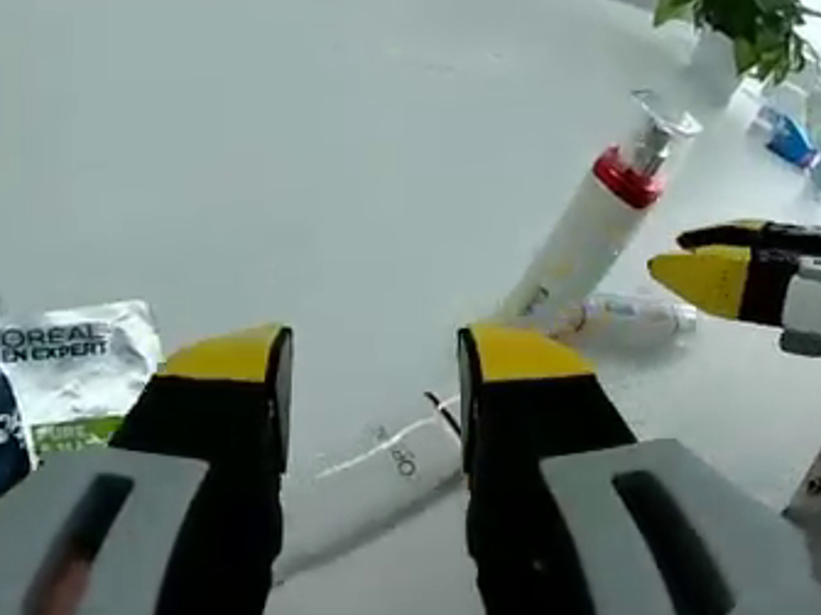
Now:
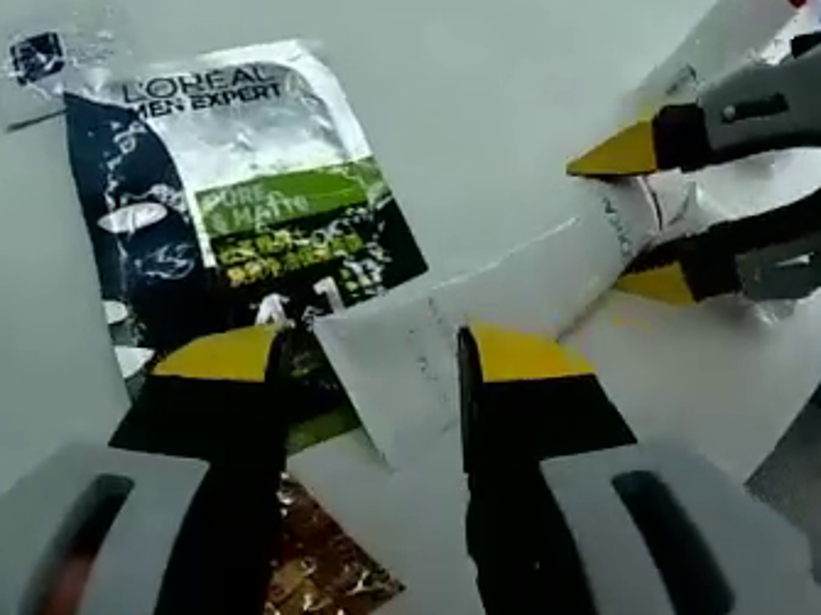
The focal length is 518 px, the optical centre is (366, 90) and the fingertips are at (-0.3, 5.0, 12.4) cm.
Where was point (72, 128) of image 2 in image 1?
out of view
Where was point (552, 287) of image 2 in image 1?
[361, 501]
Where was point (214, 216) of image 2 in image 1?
[43, 445]
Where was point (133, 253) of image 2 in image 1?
out of view
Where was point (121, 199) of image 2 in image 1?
out of view
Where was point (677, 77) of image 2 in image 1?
[531, 295]
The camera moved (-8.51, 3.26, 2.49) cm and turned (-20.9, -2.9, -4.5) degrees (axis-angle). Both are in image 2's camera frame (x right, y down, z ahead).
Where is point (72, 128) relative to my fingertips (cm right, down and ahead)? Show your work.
Match in image 1: out of view, so can't triangulate
Estimated depth: about 17.2 cm
Right of the camera: about -11.1 cm
Down from the camera: about 1.4 cm
From the fingertips = (right, down, depth) - fingertips = (-11.1, 1.4, 17.2) - (-0.3, 5.0, 12.4) = (-10.8, -3.6, 4.8) cm
Between the fingers? no
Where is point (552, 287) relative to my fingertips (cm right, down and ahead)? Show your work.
Match in image 1: (361, 501)
Lens distortion: too large to triangulate
Estimated depth: about 18.0 cm
Right of the camera: about 7.1 cm
Down from the camera: about 7.6 cm
From the fingertips = (right, down, depth) - fingertips = (7.1, 7.6, 18.0) - (-0.3, 5.0, 12.4) = (7.4, 2.6, 5.6) cm
Between the fingers? no
